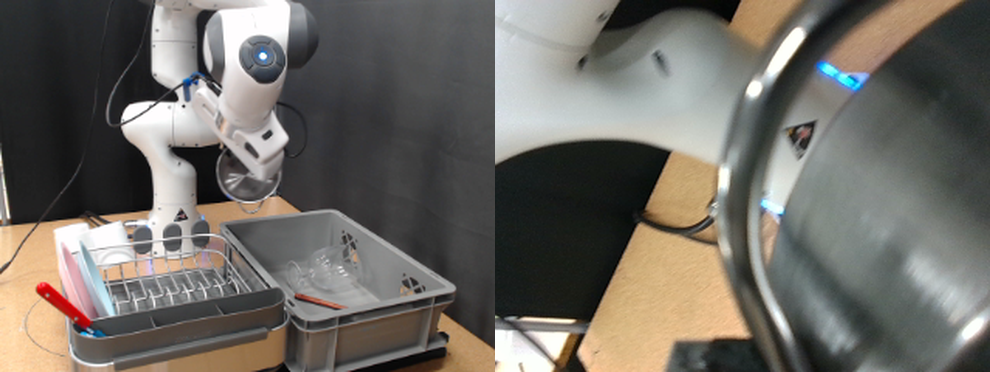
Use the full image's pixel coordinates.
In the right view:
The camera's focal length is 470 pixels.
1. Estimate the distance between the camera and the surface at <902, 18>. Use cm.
About 49.0 cm
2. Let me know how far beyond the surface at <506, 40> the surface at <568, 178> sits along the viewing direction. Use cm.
About 40.3 cm
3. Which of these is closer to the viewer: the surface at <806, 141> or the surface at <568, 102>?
The surface at <568, 102>
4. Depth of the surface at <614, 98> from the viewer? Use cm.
About 32.0 cm
